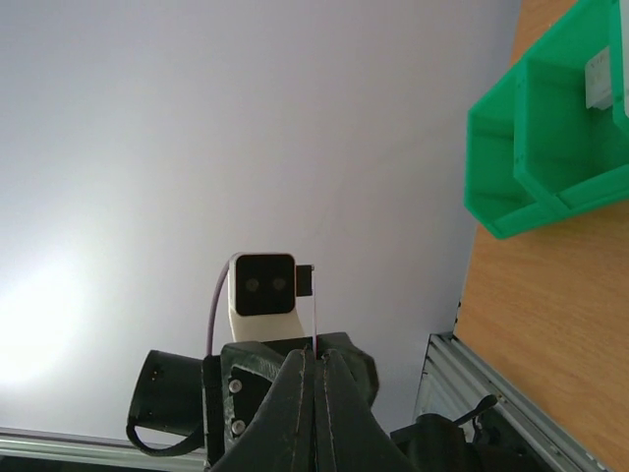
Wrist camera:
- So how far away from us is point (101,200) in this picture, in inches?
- I'd say 25.1in.
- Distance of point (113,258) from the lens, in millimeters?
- Roughly 653mm from the viewpoint.
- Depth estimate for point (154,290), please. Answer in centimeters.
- Around 66.9cm.
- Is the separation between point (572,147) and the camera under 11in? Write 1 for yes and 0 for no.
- 0
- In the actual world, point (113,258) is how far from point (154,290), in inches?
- My estimate is 3.4in.
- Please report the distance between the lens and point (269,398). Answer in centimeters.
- Point (269,398) sits about 6.7cm away.
